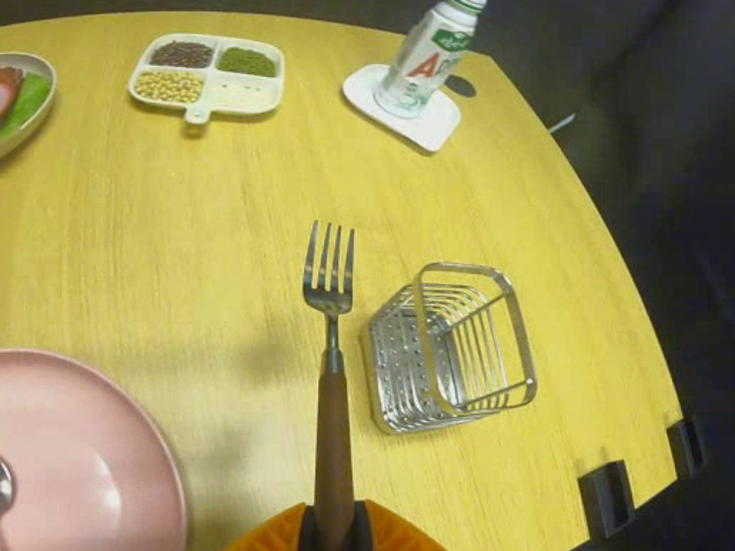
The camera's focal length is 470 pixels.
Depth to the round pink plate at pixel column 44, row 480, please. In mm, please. 203
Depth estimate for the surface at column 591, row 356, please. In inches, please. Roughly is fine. 17
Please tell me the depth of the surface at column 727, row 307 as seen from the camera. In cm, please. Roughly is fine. 63
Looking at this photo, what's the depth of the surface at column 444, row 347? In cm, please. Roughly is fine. 35
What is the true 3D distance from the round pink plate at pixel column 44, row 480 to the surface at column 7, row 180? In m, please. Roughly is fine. 0.28
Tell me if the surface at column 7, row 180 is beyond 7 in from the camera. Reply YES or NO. YES
